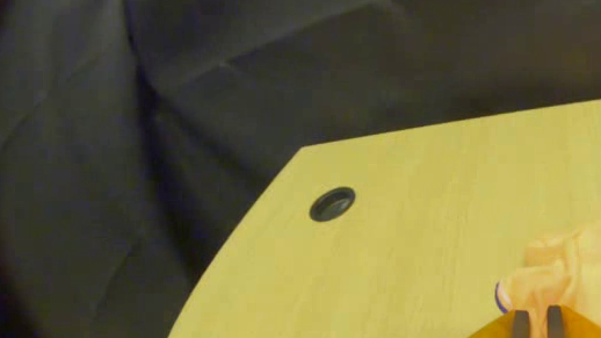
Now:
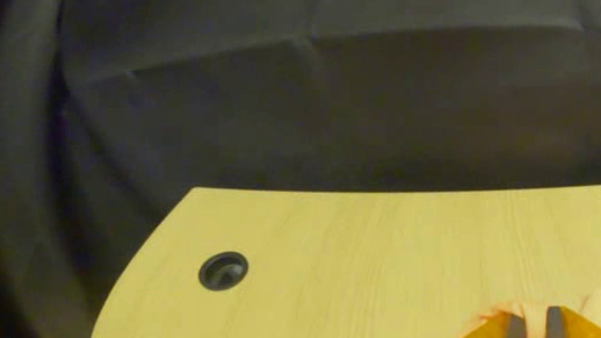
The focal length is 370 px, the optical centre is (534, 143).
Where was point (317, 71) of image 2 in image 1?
[402, 23]
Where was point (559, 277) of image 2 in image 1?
out of view
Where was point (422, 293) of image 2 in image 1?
[517, 188]
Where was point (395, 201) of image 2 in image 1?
[489, 123]
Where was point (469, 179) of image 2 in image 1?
[556, 101]
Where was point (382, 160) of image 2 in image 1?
[474, 94]
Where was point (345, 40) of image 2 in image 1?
out of view
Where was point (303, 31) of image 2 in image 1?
out of view
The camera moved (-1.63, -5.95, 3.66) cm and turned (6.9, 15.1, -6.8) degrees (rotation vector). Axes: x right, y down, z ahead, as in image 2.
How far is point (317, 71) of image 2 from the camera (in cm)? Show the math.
In image 1: (402, 23)
Lens distortion: too large to triangulate
Depth by eye ≈ 36.9 cm
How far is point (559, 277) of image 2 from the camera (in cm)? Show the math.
In image 1: out of view, so can't triangulate
Depth by eye ≈ 28.7 cm
